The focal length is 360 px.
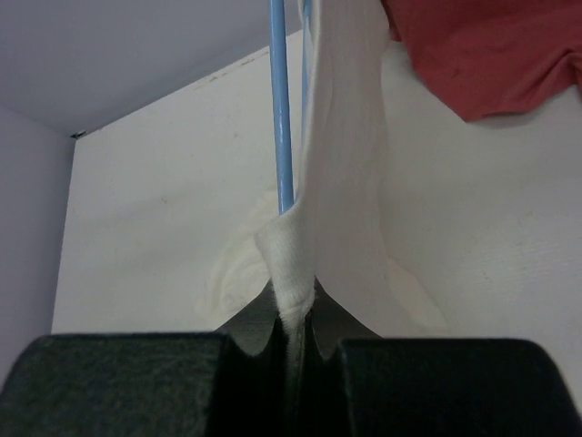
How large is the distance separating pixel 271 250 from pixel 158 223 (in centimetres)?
60.6

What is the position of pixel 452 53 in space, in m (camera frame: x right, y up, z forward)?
(0.201, 0.223, 0.462)

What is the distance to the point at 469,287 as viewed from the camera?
0.40 metres

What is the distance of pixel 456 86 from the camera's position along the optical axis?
0.46 metres

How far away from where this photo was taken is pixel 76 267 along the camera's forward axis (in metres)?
0.73

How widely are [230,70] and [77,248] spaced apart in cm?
48.5

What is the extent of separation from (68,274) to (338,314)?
812 millimetres

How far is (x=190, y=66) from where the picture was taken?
716mm

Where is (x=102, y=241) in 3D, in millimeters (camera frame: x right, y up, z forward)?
(-395, -35, 715)

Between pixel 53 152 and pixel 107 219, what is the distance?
0.29m

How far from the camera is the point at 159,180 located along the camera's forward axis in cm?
68.4

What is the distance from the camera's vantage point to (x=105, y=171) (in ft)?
2.53

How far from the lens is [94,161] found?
2.640 feet

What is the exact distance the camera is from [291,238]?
99mm

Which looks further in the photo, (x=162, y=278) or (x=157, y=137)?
(x=157, y=137)

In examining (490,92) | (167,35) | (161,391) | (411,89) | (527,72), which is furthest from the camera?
(167,35)

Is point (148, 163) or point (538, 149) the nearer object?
point (538, 149)
